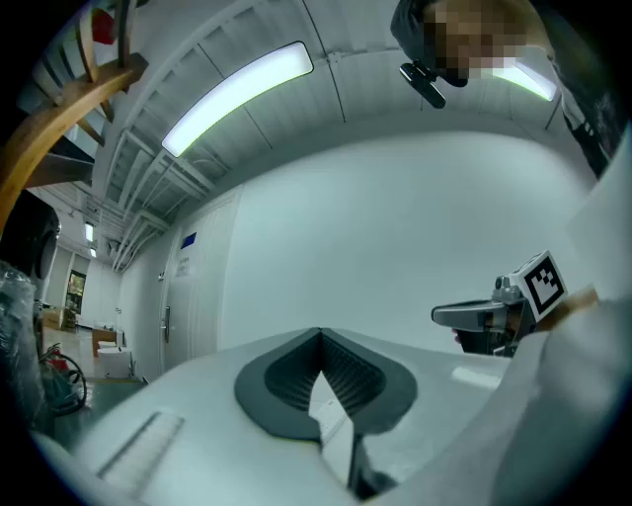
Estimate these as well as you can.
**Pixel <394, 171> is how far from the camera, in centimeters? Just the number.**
67.0

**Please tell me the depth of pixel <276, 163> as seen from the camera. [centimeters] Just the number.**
102.5

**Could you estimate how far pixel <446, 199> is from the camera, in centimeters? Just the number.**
53.6

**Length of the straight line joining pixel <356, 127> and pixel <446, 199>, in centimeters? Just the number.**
82.3

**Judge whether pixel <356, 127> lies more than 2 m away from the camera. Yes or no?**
No

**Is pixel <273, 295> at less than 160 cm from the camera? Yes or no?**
Yes

